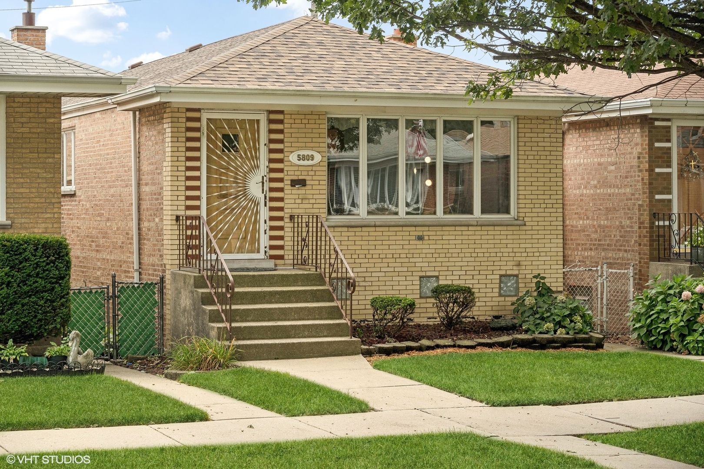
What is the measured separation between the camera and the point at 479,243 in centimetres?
1470

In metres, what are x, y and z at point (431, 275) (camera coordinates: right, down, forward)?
(1.30, 0.66, 14.50)

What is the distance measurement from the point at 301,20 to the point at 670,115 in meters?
6.93

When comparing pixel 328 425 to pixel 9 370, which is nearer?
pixel 328 425

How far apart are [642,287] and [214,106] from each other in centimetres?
820

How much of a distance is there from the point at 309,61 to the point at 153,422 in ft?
26.6

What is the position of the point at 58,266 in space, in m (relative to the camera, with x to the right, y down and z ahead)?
(-3.74, 0.41, 11.27)

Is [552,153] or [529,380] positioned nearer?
[529,380]

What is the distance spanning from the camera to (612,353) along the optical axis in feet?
40.3

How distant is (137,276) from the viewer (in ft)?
48.2

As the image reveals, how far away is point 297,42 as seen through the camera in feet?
50.4

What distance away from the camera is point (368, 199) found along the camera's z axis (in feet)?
47.1

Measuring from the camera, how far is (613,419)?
327 inches

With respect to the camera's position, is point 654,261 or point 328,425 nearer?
point 328,425

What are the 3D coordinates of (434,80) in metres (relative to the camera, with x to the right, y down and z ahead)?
(1.34, -2.49, 14.35)

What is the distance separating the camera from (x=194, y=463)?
21.2 feet

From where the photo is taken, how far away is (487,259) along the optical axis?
14742 mm

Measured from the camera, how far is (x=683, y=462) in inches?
269

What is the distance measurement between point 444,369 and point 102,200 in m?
8.52

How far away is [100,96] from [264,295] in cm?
370

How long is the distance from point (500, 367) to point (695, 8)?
481 centimetres

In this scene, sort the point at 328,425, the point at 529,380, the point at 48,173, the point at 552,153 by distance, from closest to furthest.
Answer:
the point at 328,425, the point at 529,380, the point at 48,173, the point at 552,153

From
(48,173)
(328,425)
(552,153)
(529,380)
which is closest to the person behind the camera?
(328,425)
